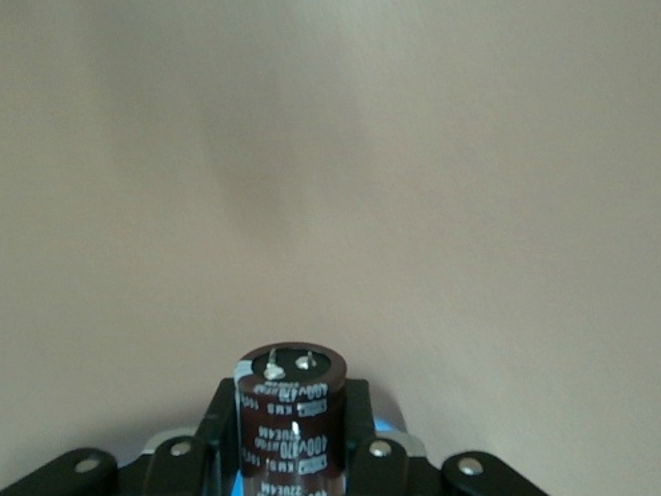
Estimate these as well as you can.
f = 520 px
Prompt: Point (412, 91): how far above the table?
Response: Approx. 0 millimetres

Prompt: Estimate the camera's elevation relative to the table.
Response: Approx. 299 millimetres

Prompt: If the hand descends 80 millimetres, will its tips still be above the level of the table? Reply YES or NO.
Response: YES

